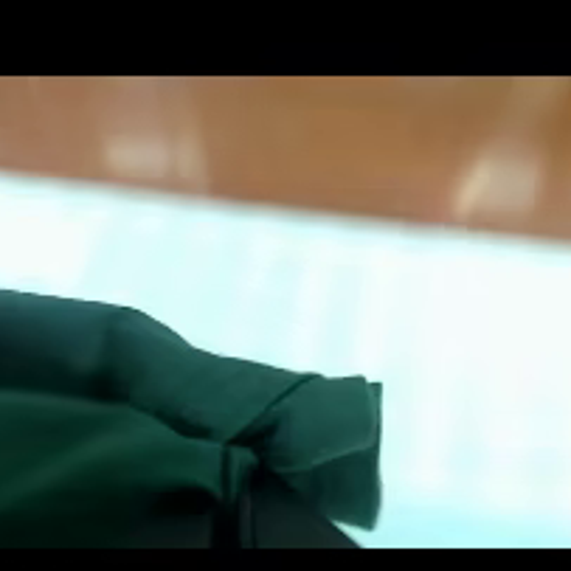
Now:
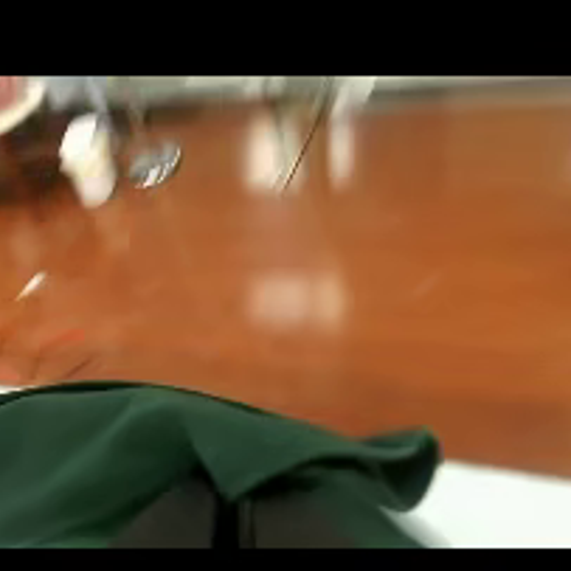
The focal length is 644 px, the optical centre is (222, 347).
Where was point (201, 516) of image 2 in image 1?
on the gripper
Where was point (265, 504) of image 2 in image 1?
on the gripper
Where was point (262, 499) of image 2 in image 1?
on the gripper
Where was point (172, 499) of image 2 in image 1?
on the gripper
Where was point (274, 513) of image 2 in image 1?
on the gripper
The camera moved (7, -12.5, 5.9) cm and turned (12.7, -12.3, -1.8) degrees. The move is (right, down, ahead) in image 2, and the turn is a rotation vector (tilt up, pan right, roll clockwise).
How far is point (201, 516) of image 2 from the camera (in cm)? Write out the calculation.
Match in image 1: it moves with the camera, so can't triangulate
Depth by eye ≈ 15.4 cm
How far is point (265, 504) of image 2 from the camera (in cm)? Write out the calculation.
Match in image 1: it moves with the camera, so can't triangulate
Depth by eye ≈ 16.0 cm
